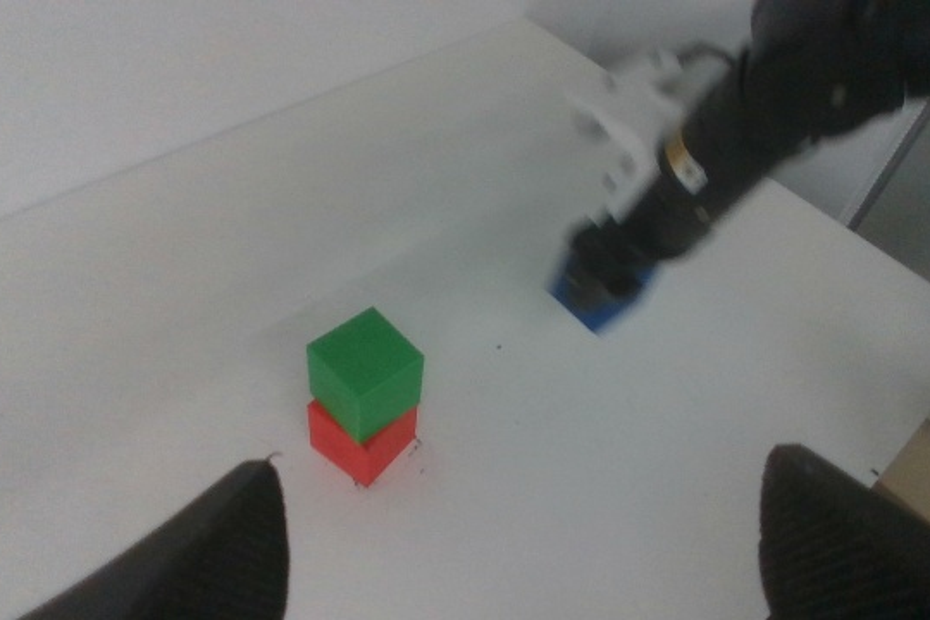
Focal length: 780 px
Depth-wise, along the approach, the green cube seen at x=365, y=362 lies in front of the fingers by 30.5 centimetres.
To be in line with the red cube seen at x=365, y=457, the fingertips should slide 8.4 centimetres to the left.
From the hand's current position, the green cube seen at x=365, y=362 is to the left.
